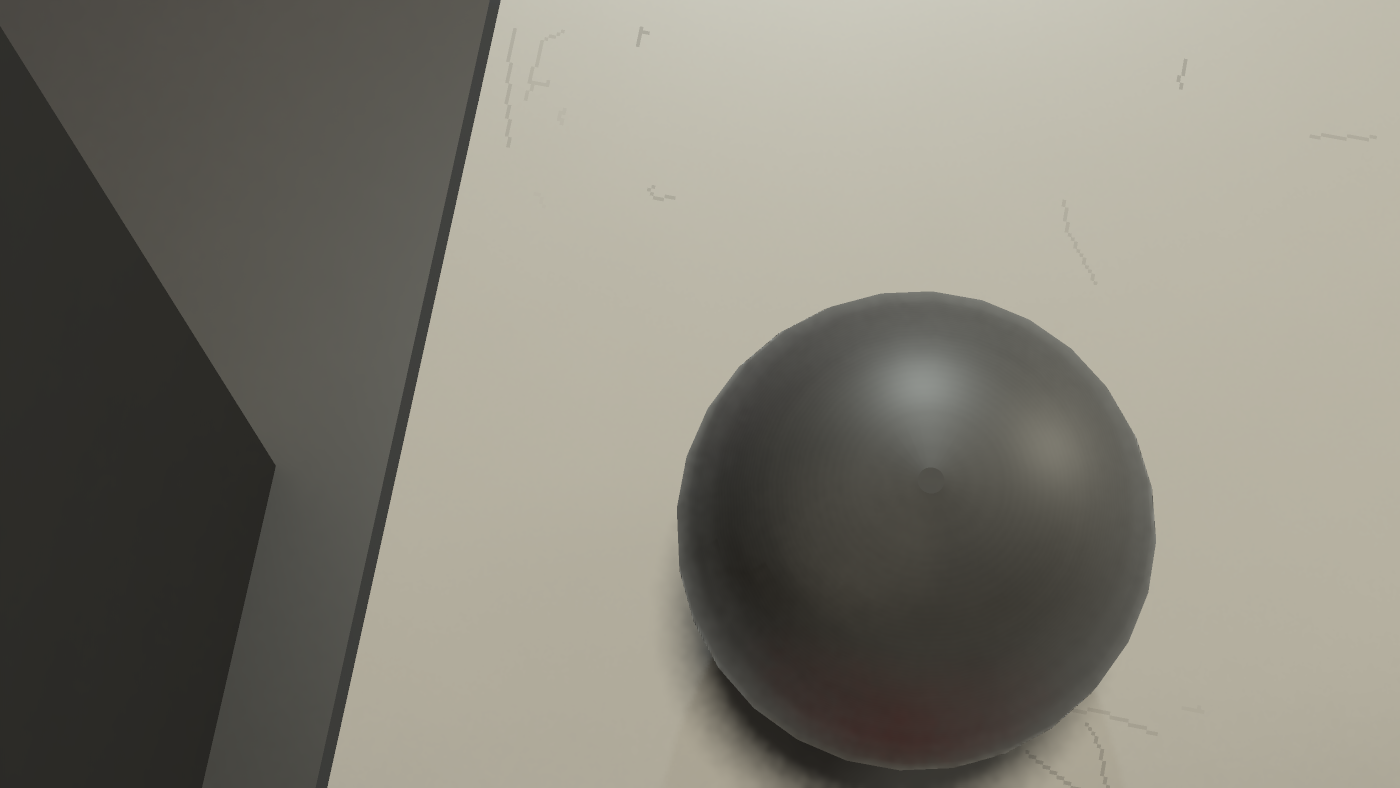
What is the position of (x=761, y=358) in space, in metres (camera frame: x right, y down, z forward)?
(0.008, -0.005, 0.433)

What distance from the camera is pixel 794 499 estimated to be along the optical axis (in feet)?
1.358

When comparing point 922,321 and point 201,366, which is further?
point 201,366

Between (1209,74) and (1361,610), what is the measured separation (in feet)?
0.285

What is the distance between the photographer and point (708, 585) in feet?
1.400

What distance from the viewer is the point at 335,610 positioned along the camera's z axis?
1422 millimetres

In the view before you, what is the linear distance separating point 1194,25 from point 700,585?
131 millimetres

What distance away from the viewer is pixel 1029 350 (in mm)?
425

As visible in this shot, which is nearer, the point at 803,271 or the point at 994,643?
the point at 994,643

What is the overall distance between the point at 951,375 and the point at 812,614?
3.6cm

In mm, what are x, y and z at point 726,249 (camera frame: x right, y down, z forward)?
(4, -22, 486)

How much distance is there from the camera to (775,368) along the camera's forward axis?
0.427m

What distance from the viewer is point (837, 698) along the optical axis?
0.419m

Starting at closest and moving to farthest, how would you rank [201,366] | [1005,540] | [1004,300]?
1. [1005,540]
2. [1004,300]
3. [201,366]

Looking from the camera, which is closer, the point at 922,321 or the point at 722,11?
the point at 922,321

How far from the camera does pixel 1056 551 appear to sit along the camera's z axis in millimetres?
413

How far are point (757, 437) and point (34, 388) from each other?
0.603m

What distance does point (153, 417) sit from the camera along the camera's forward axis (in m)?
1.162

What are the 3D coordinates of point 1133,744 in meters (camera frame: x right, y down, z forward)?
(0.064, 0.052, 0.468)

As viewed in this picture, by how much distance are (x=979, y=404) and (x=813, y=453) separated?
0.074ft

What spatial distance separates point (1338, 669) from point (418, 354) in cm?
14.7

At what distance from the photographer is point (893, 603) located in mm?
410

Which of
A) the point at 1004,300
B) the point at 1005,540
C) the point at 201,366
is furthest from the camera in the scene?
the point at 201,366
